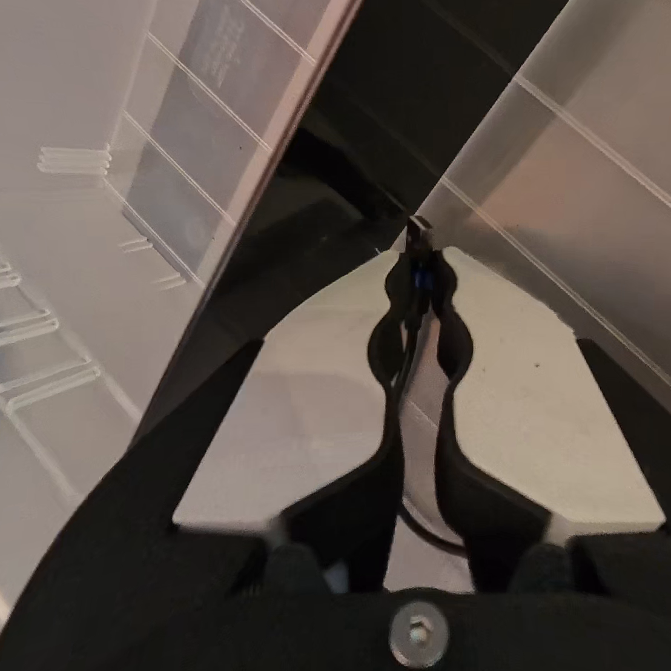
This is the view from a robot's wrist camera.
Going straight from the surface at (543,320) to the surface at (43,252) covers 18.7 cm.
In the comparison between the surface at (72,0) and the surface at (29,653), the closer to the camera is the surface at (29,653).
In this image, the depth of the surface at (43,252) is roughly 20.4 cm.
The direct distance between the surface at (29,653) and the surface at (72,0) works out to 19.8 cm.
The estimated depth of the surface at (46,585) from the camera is 6.6 cm.
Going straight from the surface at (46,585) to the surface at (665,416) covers 8.6 cm.
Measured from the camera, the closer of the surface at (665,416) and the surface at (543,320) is the surface at (665,416).
